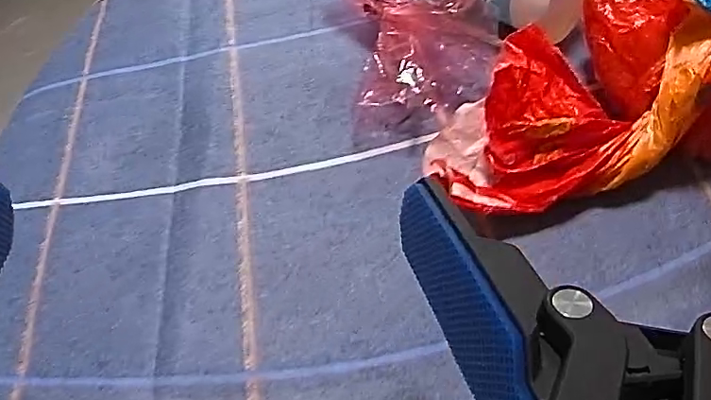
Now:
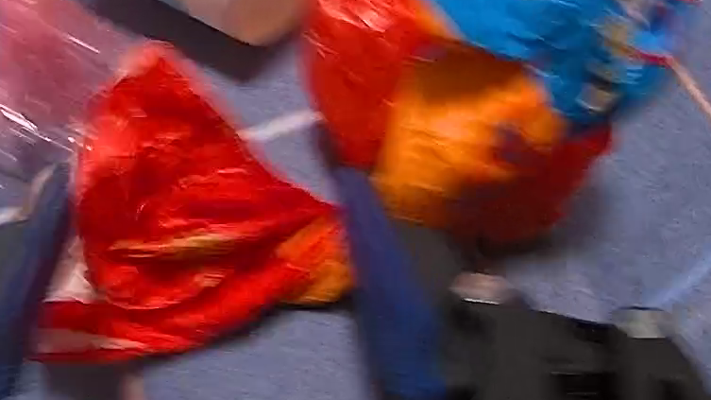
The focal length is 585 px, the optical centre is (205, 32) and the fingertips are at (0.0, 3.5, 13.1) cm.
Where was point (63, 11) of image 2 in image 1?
[432, 15]
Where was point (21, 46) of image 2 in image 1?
[400, 37]
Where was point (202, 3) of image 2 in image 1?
[525, 11]
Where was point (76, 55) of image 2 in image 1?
[446, 42]
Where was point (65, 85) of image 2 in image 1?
[437, 63]
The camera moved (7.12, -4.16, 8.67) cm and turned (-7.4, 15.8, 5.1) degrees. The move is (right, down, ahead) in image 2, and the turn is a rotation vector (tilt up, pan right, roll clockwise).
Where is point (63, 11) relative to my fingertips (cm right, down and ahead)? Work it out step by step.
Match in image 1: (432, 15)
Lens distortion: too large to triangulate
Depth ≈ 17.6 cm
Right of the camera = (x − centre x) × depth ÷ focal length = (63 − 205) × 17.6 ÷ 585 = -4.3 cm
Down from the camera = (y − centre y) × depth ÷ focal length = (11 − 32) × 17.6 ÷ 585 = -0.6 cm
From the fingertips = (right, down, depth) − fingertips = (-4.3, -0.6, 17.6) − (0.0, 3.5, 13.1) = (-4.3, -4.1, 4.5) cm
Between the fingers? no
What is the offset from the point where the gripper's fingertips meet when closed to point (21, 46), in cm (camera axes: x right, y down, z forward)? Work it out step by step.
Match in image 1: (400, 37)
Lens distortion: too large to triangulate
Depth ≈ 17.5 cm
Right of the camera ≈ -5.7 cm
Down from the camera ≈ 0.4 cm
From the fingertips = (right, down, depth) − fingertips = (-5.7, 0.4, 17.5) − (0.0, 3.5, 13.1) = (-5.7, -3.1, 4.4) cm
Between the fingers? no
